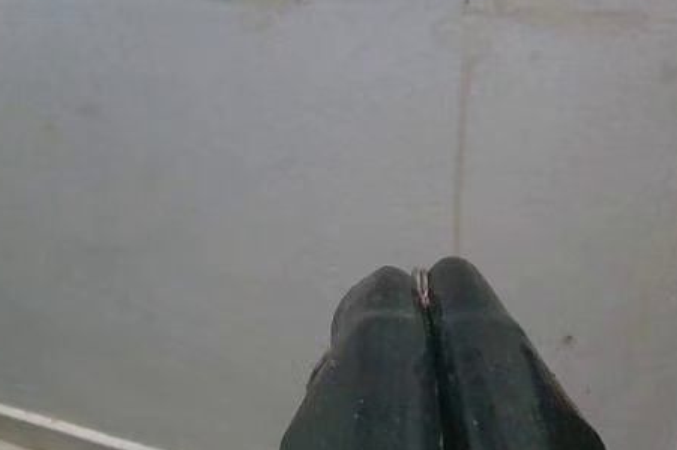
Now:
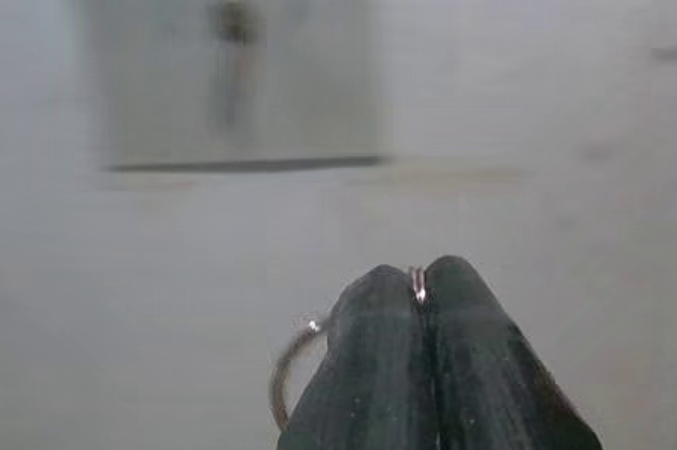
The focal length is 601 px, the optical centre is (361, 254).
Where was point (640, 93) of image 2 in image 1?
out of view
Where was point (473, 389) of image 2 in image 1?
on the gripper
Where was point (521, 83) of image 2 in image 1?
out of view
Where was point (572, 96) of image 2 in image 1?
out of view
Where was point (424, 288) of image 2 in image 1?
on the gripper
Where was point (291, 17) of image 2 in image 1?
out of view
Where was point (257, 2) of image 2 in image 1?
out of view
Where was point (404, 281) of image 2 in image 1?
on the gripper
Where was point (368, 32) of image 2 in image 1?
out of view
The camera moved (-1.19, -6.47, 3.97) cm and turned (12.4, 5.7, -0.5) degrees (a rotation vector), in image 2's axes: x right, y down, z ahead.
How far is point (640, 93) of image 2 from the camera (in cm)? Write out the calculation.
Match in image 1: out of view, so can't triangulate
Estimated depth ~ 49.1 cm
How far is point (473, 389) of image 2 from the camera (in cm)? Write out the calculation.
Match in image 1: it moves with the camera, so can't triangulate
Estimated depth ~ 6.5 cm
